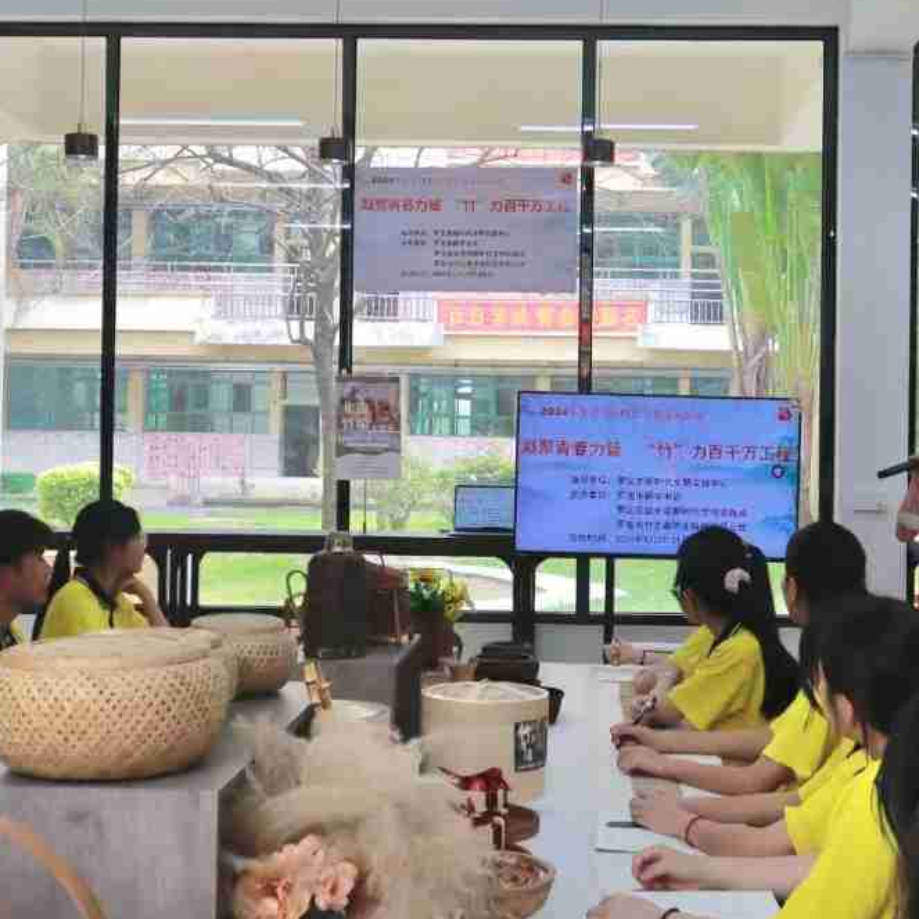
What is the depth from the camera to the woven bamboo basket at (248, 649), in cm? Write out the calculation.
Edges: (193, 627), (292, 627)
Physical span across the view ~ 13.8 cm
Span in pixels = 292 - 193 = 99 px
Focal length ~ 1440 px
Distance from the camera = focal length * physical span / span in pixels = 1440 * 13.8 / 99 = 200.7 cm
